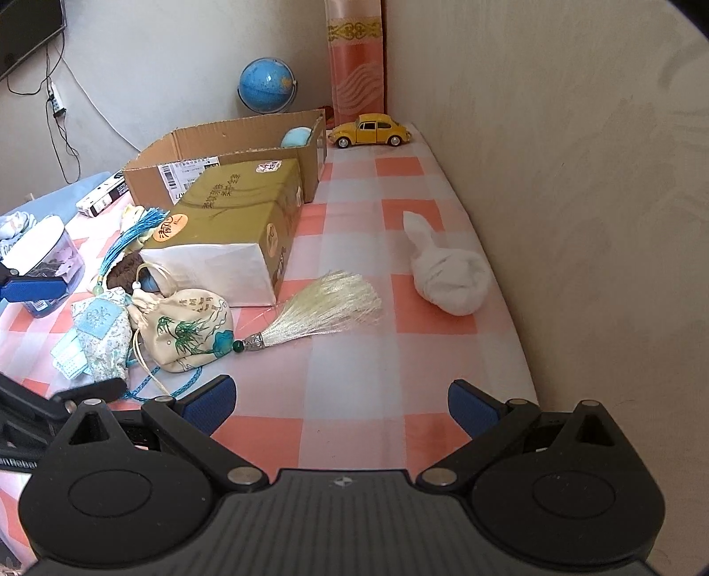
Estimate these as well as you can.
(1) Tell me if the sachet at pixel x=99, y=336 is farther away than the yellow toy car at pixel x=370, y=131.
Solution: No.
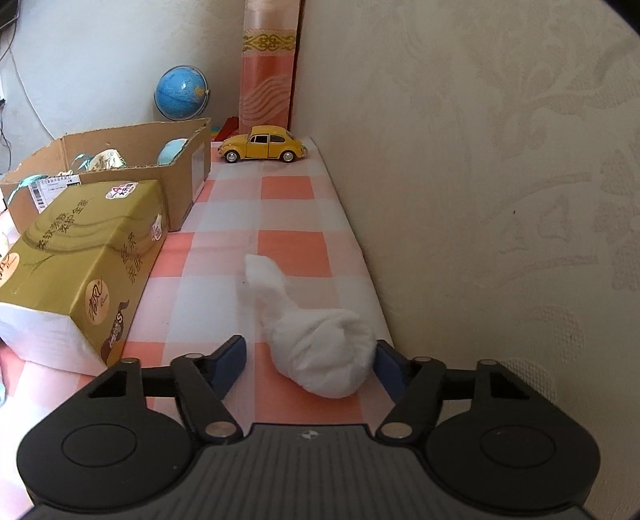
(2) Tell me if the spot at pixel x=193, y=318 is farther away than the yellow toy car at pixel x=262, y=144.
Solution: No.
